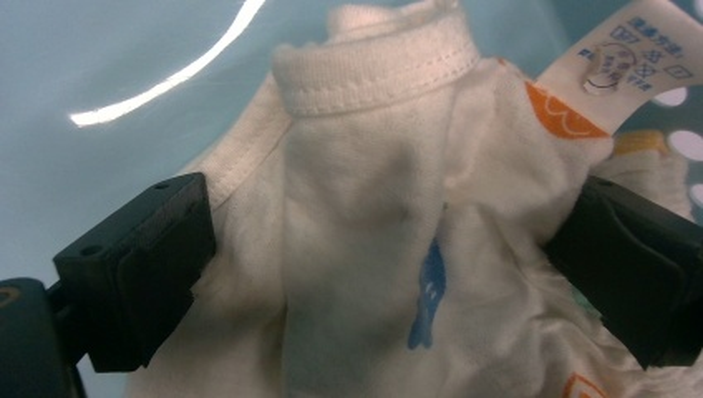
**Question:** I'm wondering how far the spot at (204, 123) is from the sewn-in label at (624, 58). A rough figure will do.
**Answer:** 9 centimeters

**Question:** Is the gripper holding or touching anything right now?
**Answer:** Yes, its black jaws are on either side of a white piece of fabric with printed patterns.

**Question:** Which one's nearer, the sewn-in label at (624, 58) or the spot at (579, 30)?
**Answer:** the sewn-in label at (624, 58)

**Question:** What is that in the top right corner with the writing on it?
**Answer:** It's a white care label with blue printed text and washing symbols.

**Question:** Compute the depth of the white baby garment at (373, 183) in camera coordinates. A rough figure will do.
**Answer:** 7 centimeters

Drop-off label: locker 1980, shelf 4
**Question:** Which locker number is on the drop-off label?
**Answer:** Locker 1980

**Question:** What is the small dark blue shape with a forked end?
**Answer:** It looks like a fish printed on the fabric.

